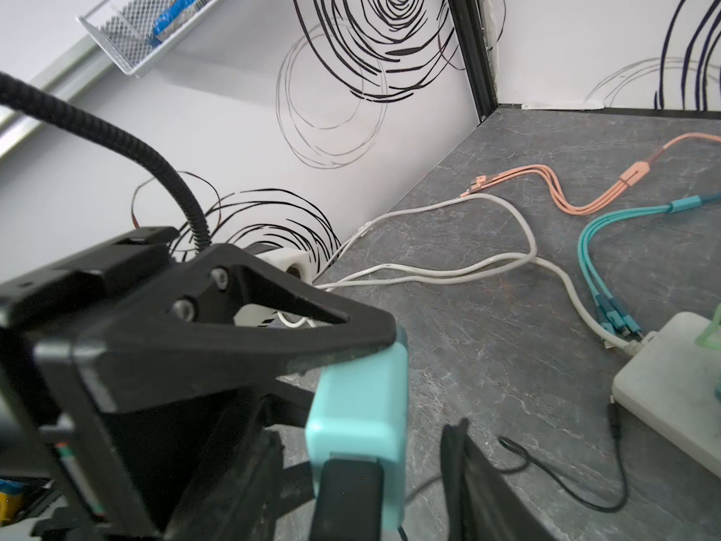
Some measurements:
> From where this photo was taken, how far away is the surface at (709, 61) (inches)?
13.8 inches.
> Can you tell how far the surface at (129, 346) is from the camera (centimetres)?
7.1 centimetres.
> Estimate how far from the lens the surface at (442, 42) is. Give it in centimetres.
54.3 centimetres.
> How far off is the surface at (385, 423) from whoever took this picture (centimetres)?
7.4 centimetres.
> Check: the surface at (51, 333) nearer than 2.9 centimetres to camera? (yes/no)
No.
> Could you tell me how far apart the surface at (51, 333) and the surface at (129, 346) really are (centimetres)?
2.0 centimetres.
